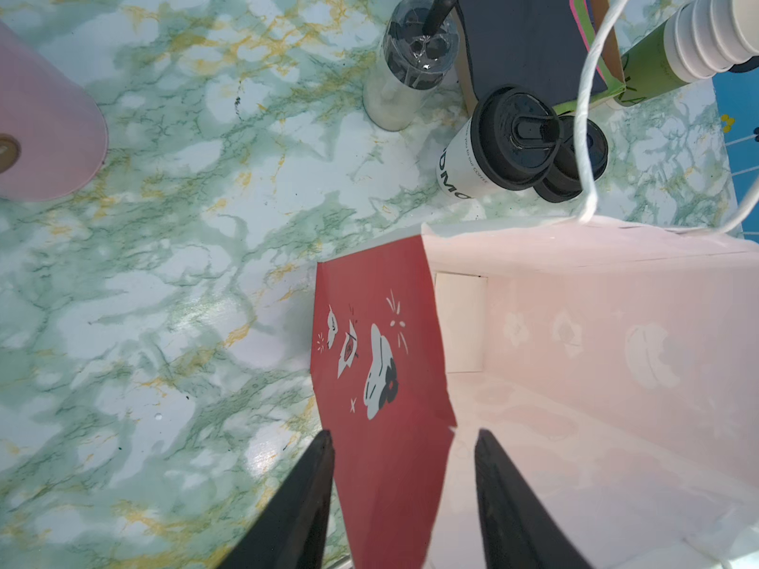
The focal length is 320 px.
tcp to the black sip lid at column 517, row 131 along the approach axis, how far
230 mm from the fingertips.

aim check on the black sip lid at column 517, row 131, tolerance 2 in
No.

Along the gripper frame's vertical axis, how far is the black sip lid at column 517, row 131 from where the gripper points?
The gripper should go 59 mm up.

